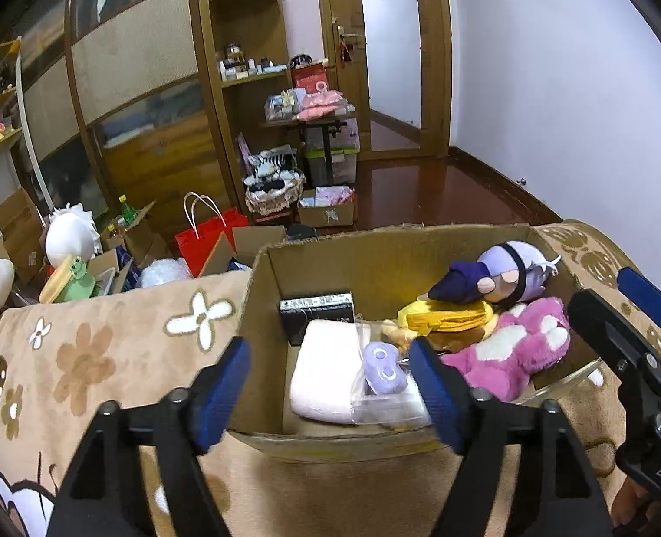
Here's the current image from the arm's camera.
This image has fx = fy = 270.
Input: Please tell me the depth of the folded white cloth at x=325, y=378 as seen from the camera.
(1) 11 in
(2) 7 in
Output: (2) 7 in
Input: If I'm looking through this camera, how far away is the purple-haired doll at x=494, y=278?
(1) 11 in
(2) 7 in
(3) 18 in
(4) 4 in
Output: (2) 7 in
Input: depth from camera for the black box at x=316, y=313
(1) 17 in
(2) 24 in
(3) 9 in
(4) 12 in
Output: (3) 9 in
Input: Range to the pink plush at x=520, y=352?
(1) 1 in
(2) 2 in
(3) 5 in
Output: (3) 5 in
